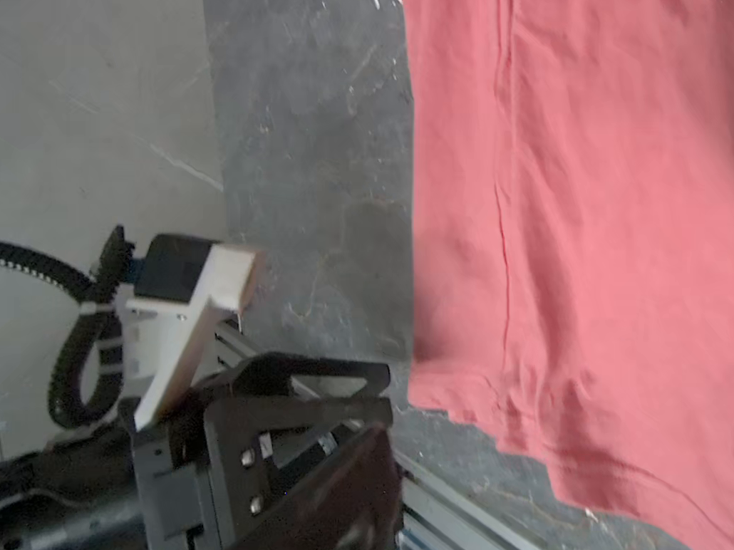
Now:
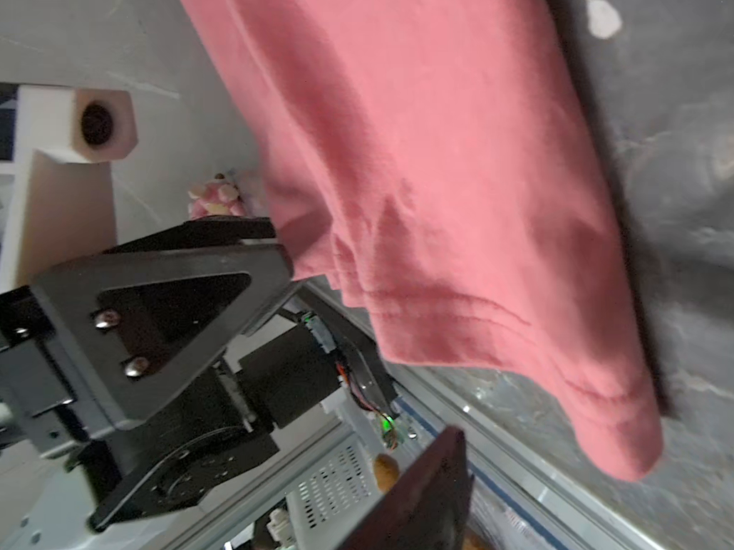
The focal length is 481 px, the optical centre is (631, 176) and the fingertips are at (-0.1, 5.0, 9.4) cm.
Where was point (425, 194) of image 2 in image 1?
[608, 388]
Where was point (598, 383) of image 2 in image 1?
out of view
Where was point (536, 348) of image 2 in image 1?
[680, 508]
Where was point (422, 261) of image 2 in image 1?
[592, 432]
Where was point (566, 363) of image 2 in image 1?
[726, 523]
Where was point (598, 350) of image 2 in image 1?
out of view
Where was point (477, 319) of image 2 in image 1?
[627, 481]
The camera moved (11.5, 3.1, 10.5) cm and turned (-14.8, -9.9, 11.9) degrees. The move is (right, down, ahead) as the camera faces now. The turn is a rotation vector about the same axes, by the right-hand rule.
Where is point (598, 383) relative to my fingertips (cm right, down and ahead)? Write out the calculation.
Match in image 1: out of view, so can't triangulate
Estimated depth ≈ 10.7 cm
Right of the camera ≈ -0.7 cm
Down from the camera ≈ 4.3 cm
Offset = (right, down, depth) - fingertips = (-0.7, 4.3, 10.7) - (-0.1, 5.0, 9.4) = (-0.6, -0.7, 1.3) cm
Between the fingers? maybe
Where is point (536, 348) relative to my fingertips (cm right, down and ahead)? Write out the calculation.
Match in image 1: (680, 508)
Lens distortion: small
Without the rotation = (680, 508) rotated by (14.8, 9.9, -11.9) degrees = (805, 336)
Shift in x = 805 - 536 = 269 px
Pixels from centre = 805 - 631 = 174 px
Depth = (focal length * move right - pixels from centre * move ahead) / shift = (481 * 11.5 - 174 * 10.5) / 269 = (5531.5 - 1827) / 269 = 3704.5 / 269 = 13.8 cm
Right of the camera ≈ -2.7 cm
Down from the camera ≈ 4.6 cm
Offset = (right, down, depth) - fingertips = (-2.7, 4.6, 13.8) - (-0.1, 5.0, 9.4) = (-2.6, -0.4, 4.4) cm
Between the fingers? no
